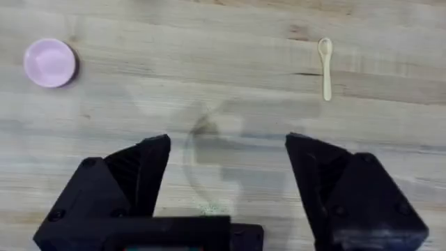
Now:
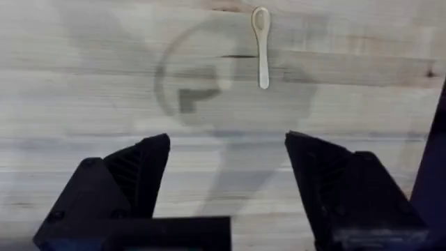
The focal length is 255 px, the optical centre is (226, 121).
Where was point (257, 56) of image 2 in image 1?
[322, 75]
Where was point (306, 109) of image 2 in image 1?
[362, 120]
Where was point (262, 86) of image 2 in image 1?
[325, 99]
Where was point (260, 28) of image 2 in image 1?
[324, 53]
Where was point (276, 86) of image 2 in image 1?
[337, 99]
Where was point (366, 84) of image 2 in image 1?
[412, 102]
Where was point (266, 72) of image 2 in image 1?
[329, 87]
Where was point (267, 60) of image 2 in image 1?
[330, 78]
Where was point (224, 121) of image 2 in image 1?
[293, 127]
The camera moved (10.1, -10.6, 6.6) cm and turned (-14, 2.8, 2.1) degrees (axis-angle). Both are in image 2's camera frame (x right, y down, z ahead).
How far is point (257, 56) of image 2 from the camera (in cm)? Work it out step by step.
In image 1: (322, 75)
Lens distortion: small
Without the rotation = (322, 75) rotated by (14, -2.8, -2.1) degrees = (312, 4)
Disparity in x = 312 - 257 = 55 px
Pixels from centre = 312 - 226 = 86 px
Depth = (focal length · move right - pixels from centre · move ahead) / disparity = (255 · 10.1 - 86 · 6.6) / 55 = (2575.5 - 567.6) / 55 = 2007.9 / 55 = 36.5 cm
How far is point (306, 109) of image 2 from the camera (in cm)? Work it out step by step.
In image 1: (362, 120)
Lens distortion: small
Without the rotation = (362, 120) rotated by (14, -2.8, -2.1) degrees = (349, 52)
Disparity in y = 52 - 109 = -57 px
Pixels from centre = 52 - 121 = -69 px
Depth = (focal length · move down - pixels from centre · move ahead) / disparity = (255 · (-10.6) - (-69) · 6.6) / (-57) = (-2703 - (-455.4)) / (-57) = -2247.6 / (-57) = 39.4 cm
